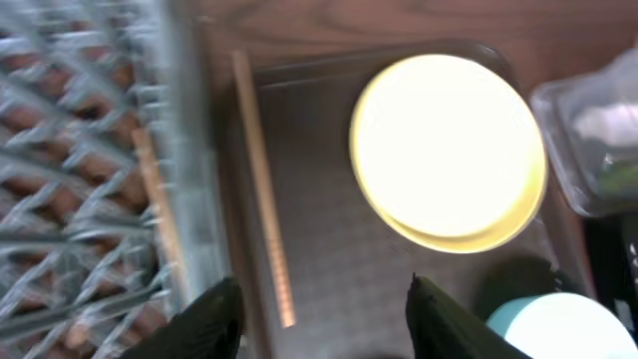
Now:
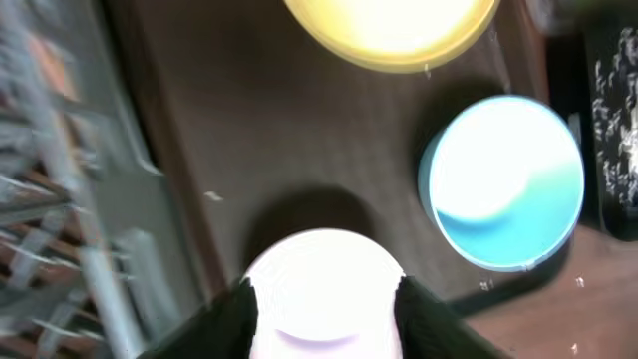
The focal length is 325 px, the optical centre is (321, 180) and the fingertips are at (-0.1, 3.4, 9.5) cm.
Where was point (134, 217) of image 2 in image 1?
out of view
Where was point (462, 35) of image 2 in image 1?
[511, 224]
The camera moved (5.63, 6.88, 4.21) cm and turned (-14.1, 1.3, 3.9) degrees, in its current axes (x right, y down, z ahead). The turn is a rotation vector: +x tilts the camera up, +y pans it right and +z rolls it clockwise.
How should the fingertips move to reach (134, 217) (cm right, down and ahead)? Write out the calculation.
Match in image 1: out of view, so can't triangulate
Depth ~ 18.6 cm
Right of the camera = (x - centre x) * depth / focal length = (134 - 321) * 18.6 / 325 = -10.7 cm
Down from the camera = (y - centre y) * depth / focal length = (217 - 180) * 18.6 / 325 = 2.1 cm
Offset = (right, down, depth) - fingertips = (-10.7, 2.1, 18.6) - (-0.1, 3.4, 9.5) = (-10.6, -1.3, 9.1) cm
Between the fingers? no
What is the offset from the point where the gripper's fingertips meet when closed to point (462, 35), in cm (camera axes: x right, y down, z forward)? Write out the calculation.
Match in image 1: (511, 224)
Lens distortion: small
Corrected for the turn = (511, 224) rotated by (14.1, -1.3, -3.9) degrees = (501, 131)
Shift in y = 131 - 35 = 96 px
Pixels from centre = 131 - 180 = -49 px
Depth = (focal length * move down - pixels from centre * move ahead) / shift = (325 * 6.88 - (-49) * 4.21) / 96 = (2236 - (-206.29)) / 96 = 2442.29 / 96 = 25.4 cm
Right of the camera = (x - centre x) * depth / focal length = (462 - 321) * 25.4 / 325 = 11.0 cm
Down from the camera = (y - centre y) * depth / focal length = (35 - 180) * 25.4 / 325 = -11.3 cm
Offset = (right, down, depth) - fingertips = (11.0, -11.3, 25.4) - (-0.1, 3.4, 9.5) = (11.1, -14.7, 15.9) cm
Between the fingers? no
